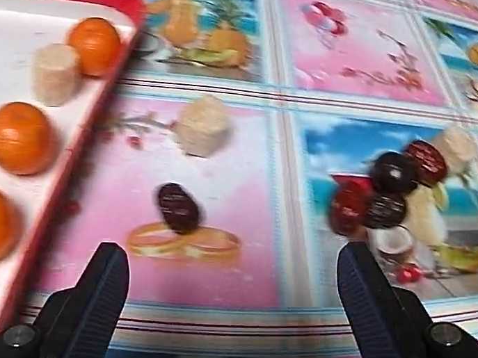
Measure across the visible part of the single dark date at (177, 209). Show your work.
Actual size: about 2.6 cm
Opposite edges: (162, 185), (192, 232)
Apparent size = sqrt((192 - 162)^2 + (232 - 185)^2) = 56 px
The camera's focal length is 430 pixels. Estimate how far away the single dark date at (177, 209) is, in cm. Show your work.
Distance = focal length * actual size / apparent size = 430 * 2.6 / 56 = 20.0 cm
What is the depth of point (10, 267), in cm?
17.1
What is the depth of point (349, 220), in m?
0.206
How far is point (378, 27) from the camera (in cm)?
35.3
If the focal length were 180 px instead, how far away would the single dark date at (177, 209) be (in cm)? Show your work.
Distance = focal length * actual size / apparent size = 180 * 2.6 / 56 = 8.4 cm
